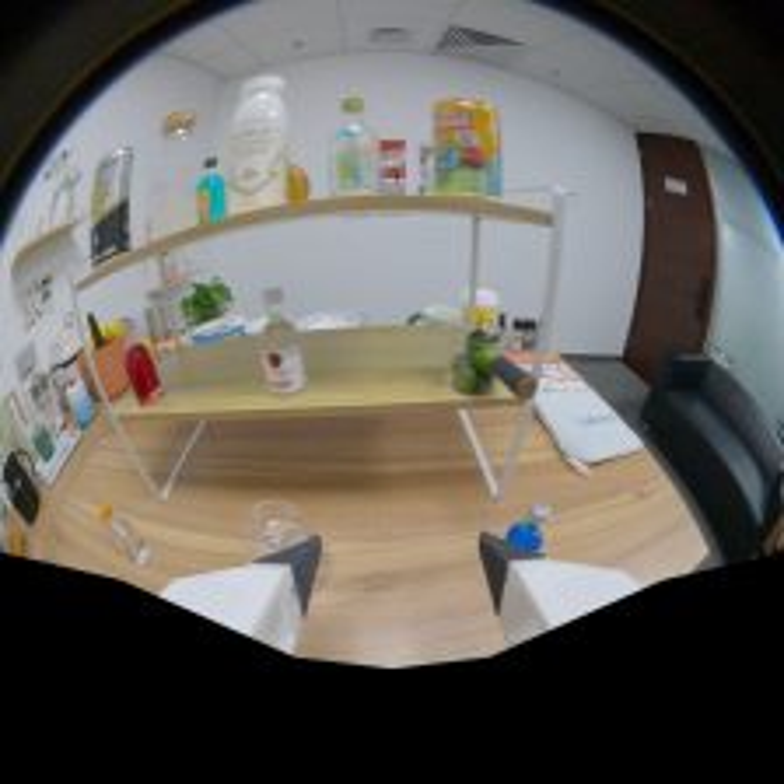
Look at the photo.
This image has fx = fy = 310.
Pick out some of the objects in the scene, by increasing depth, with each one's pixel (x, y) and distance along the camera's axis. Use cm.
small clear bottle: [355, 169], 17.6 cm
red bottle: [141, 372], 24.9 cm
small clear bottle: [281, 344], 24.9 cm
blue bottle: [211, 201], 25.4 cm
clear glass bowl: [271, 526], 28.2 cm
two-tier wooden shelf rack: [372, 369], 32.2 cm
white book: [582, 425], 45.4 cm
small clear bottle: [516, 330], 72.1 cm

